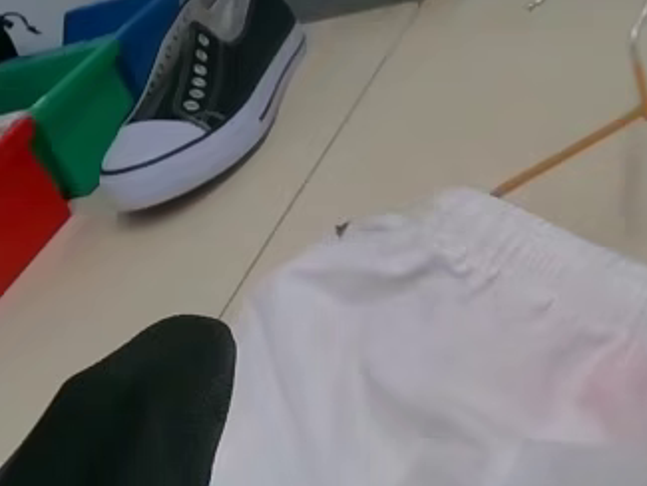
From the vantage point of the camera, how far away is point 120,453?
71mm

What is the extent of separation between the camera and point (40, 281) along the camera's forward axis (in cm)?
53.8

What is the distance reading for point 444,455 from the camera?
257mm

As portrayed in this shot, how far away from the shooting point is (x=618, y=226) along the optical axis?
0.34m

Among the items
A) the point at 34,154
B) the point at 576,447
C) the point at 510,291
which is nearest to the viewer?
the point at 576,447

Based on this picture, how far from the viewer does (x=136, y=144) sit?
1.774 ft

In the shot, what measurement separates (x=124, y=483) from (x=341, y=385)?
9.56 inches

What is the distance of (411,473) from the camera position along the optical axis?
257 mm

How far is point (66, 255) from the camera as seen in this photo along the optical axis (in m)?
0.56

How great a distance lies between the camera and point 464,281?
32.9cm

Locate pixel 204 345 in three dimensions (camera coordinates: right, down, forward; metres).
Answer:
(-0.014, 0.012, 0.096)

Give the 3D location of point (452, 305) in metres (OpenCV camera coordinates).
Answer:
(0.053, 0.026, 0.319)

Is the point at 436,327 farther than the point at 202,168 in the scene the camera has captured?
No

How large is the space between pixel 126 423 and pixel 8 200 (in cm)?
52.7

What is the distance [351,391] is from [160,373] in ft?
0.75

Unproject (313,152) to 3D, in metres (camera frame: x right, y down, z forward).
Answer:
(-0.006, -0.060, 0.538)

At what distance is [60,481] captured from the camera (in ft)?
0.22

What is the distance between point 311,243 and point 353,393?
0.498 ft

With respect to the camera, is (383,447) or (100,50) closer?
(383,447)

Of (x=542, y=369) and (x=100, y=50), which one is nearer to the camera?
(x=542, y=369)

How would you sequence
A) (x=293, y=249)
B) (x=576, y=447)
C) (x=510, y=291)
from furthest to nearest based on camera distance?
(x=293, y=249), (x=510, y=291), (x=576, y=447)

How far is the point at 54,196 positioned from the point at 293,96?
0.624 ft

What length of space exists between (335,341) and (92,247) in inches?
10.66
